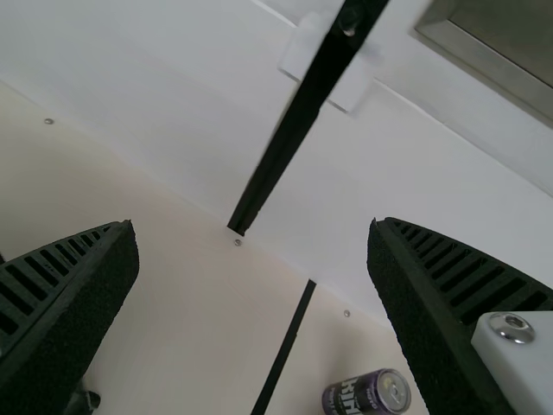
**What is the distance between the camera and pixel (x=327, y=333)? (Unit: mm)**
629mm

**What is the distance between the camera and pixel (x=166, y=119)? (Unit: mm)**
550mm

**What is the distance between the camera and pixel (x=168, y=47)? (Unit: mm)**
456mm

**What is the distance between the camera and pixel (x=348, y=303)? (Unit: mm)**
680mm

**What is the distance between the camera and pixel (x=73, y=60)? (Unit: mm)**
542mm

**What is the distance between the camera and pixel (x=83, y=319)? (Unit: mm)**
79mm

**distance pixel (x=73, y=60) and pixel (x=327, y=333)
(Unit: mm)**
638mm

